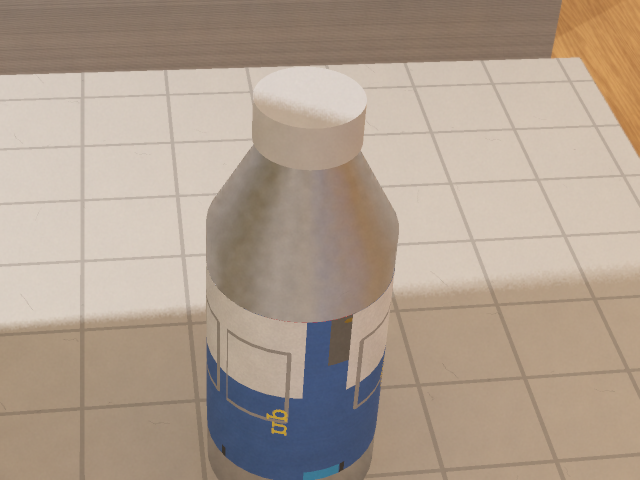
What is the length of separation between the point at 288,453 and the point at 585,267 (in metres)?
0.174

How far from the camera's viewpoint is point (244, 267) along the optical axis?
33.4 centimetres

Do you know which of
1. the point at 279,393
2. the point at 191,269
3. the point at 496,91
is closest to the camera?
the point at 279,393

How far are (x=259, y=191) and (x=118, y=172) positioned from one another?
20.8 centimetres

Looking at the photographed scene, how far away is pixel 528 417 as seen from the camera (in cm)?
42.8

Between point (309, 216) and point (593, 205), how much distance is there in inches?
9.09

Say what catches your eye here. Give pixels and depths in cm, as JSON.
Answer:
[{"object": "bottle", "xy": [298, 288], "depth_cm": 33.2}]

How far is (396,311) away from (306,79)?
155mm

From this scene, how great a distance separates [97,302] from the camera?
0.462m

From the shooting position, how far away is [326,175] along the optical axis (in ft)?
1.070

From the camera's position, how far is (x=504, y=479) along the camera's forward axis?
40.6 centimetres

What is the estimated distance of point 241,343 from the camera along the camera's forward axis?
35.1 cm

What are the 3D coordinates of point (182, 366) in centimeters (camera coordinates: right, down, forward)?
(-4.9, 4.5, 43.8)

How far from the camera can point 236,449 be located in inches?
14.98

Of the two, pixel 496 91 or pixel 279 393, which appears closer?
pixel 279 393

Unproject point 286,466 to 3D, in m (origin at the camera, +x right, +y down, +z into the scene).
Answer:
(-0.010, 0.069, 0.377)

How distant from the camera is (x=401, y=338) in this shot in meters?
0.455

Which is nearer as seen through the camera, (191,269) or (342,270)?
(342,270)
